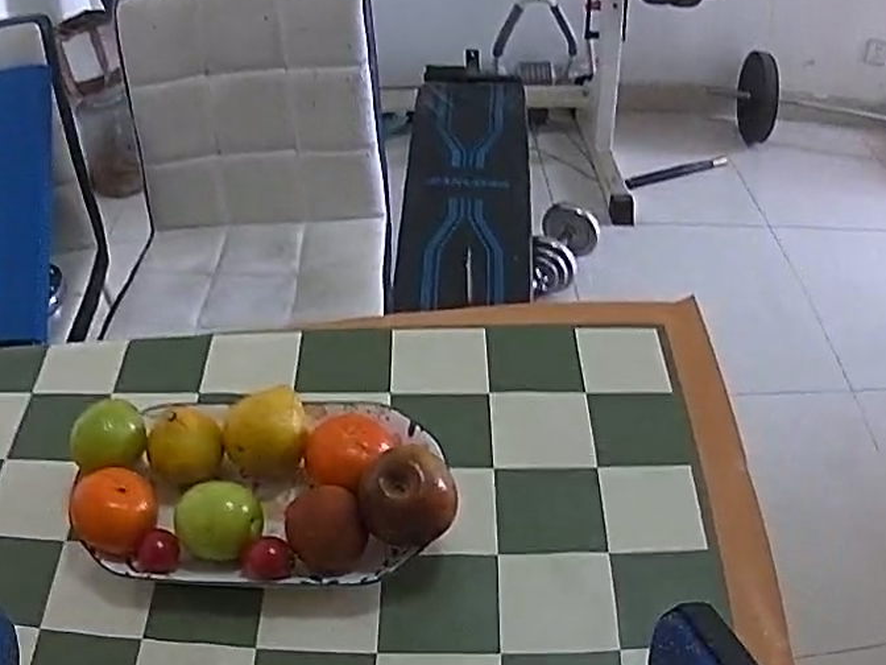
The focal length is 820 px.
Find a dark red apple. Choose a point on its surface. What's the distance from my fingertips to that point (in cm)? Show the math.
Where the fingertips would meet: at (334, 603), depth ≈ 12.9 cm
Dark red apple: at (405, 494), depth ≈ 49.1 cm
Ahead = object depth − fingertip depth = 49.1 − 12.9 = 36.2 cm
Right of the fingertips ≈ 4.6 cm
Down from the fingertips ≈ 3.3 cm
Total distance = √(ahead² + right² + down²) = √(36.2² + 4.6² + 3.3²) = 36.6 cm
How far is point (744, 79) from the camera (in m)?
2.115
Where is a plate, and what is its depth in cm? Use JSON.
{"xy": [384, 558], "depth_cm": 52.8}
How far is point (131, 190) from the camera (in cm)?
224.1
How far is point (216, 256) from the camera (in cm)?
128.7
